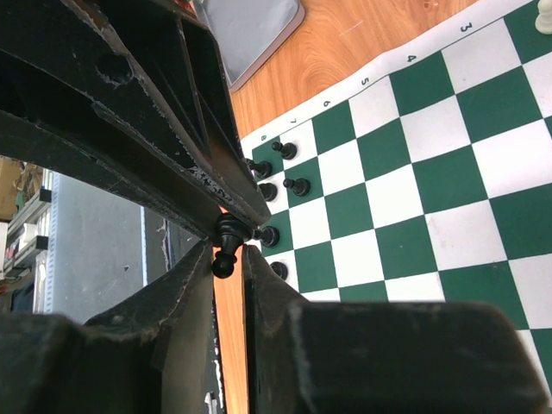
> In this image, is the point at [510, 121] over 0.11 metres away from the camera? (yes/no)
Yes.
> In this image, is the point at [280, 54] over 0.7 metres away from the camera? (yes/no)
No.
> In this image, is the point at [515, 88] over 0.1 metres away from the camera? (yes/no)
Yes.
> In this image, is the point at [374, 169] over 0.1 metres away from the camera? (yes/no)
Yes.
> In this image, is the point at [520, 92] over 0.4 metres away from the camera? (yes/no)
No.
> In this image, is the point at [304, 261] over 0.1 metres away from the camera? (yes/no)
Yes.
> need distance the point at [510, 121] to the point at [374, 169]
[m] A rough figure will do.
Approximately 0.09 metres.
